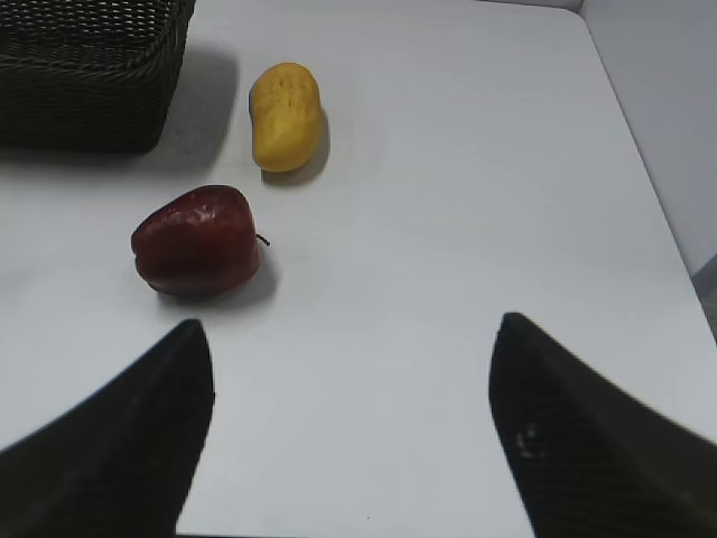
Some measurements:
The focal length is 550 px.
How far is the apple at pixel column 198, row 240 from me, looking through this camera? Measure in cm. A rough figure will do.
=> 35 centimeters
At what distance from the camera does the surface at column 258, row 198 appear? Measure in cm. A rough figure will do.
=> 45 centimeters
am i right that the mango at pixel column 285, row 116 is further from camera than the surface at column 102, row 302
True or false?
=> true
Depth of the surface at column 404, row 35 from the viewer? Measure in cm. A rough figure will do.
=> 62 centimeters
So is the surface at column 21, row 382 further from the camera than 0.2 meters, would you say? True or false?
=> true
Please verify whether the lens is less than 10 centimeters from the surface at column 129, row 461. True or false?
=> true
